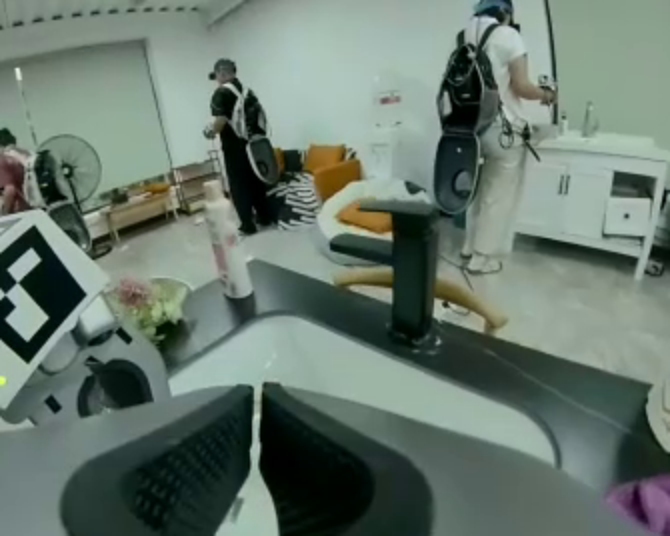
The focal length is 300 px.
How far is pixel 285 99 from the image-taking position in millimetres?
3357

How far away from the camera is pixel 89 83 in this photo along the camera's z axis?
260.9 centimetres

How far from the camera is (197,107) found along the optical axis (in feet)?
12.225

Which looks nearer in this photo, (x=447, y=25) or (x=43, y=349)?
(x=43, y=349)

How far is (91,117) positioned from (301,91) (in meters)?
2.770

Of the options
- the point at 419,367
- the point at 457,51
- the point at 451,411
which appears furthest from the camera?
the point at 457,51

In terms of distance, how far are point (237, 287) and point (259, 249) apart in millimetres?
2228

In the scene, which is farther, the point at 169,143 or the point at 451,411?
the point at 169,143

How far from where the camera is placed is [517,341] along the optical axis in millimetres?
1490

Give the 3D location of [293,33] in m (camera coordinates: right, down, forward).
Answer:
(-0.364, -2.672, 2.855)

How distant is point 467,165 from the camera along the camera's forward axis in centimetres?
172.2

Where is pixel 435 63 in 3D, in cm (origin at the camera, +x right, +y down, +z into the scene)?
(94.0, -172.7, 230.4)

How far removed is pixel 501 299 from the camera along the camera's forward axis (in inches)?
69.69

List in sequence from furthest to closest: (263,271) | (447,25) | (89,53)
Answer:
(89,53) > (447,25) > (263,271)

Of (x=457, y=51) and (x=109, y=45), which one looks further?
(x=109, y=45)

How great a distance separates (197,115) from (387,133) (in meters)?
2.957

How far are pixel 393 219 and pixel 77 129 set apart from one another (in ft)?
14.335

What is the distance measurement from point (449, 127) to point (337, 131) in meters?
1.730

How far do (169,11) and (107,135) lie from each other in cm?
201.6

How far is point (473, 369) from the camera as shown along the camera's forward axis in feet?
1.229

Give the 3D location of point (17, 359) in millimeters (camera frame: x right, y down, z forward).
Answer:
(-141, 47, 89)

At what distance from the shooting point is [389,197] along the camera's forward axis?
2.444 metres

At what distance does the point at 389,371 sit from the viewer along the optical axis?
396 mm
